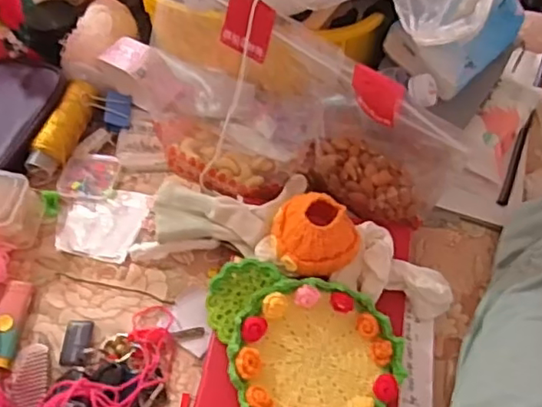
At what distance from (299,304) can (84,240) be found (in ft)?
0.738

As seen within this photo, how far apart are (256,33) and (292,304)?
24.0 cm

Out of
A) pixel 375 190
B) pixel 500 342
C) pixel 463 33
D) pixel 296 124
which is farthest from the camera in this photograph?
pixel 296 124

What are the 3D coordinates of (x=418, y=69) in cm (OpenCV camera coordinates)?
(14.9, -13.5, 60.2)

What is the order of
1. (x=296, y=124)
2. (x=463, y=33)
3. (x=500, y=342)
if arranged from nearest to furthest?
1. (x=463, y=33)
2. (x=500, y=342)
3. (x=296, y=124)

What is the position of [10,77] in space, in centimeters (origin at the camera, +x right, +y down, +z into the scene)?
(-29.2, -14.1, 68.3)

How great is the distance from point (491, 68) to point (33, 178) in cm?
50.1

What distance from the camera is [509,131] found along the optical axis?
676mm

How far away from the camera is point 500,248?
0.631m

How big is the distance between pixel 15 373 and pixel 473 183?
492 mm

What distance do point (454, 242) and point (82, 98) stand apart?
0.432m

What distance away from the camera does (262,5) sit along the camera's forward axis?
0.483 meters

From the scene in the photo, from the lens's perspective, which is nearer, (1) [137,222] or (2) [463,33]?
(2) [463,33]

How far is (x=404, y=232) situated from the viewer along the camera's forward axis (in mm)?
620

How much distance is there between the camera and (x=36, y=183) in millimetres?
631

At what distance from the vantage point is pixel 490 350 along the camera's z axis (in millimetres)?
543

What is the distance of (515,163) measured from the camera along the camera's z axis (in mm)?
695

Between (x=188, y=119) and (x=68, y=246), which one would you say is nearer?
(x=68, y=246)

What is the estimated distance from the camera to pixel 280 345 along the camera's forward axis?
0.542 metres

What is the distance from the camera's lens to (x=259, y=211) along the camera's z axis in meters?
0.588

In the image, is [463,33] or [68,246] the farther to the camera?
[68,246]

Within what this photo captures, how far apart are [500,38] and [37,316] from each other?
21.71 inches

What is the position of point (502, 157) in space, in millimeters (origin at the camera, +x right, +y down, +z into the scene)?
(261, -52, 672)
